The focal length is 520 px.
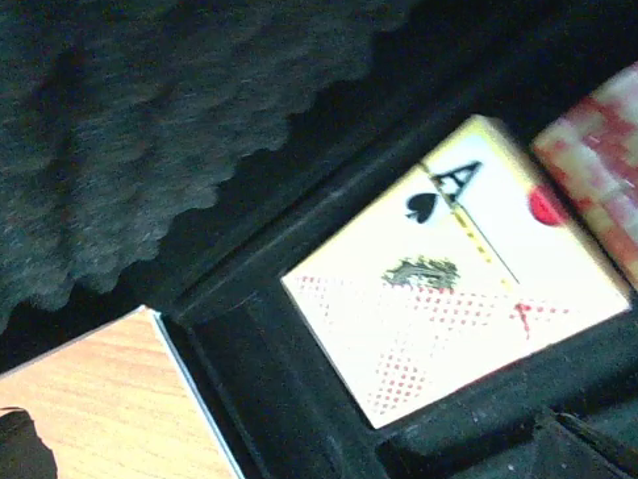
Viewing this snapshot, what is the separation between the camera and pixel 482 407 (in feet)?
0.580

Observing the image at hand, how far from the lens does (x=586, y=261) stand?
152mm

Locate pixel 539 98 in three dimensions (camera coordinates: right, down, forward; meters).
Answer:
(0.064, -0.041, 0.155)

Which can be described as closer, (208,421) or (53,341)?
(53,341)

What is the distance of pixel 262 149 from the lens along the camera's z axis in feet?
0.562

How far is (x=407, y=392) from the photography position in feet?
0.574

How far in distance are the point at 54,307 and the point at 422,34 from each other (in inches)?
5.72

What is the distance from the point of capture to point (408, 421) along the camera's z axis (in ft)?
0.589

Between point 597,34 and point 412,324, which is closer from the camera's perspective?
point 597,34

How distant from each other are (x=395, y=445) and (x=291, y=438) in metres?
0.040

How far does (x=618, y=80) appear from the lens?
0.134m

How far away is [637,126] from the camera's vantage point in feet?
0.435

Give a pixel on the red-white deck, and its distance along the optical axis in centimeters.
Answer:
(459, 286), 16.6 centimeters

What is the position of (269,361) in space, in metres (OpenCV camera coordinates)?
(-0.020, 0.048, 0.200)

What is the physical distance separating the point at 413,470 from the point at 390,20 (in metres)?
0.151

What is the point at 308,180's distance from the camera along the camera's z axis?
0.178 meters

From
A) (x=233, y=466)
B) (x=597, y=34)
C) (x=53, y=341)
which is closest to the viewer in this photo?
(x=597, y=34)

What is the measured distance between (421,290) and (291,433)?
0.078 meters
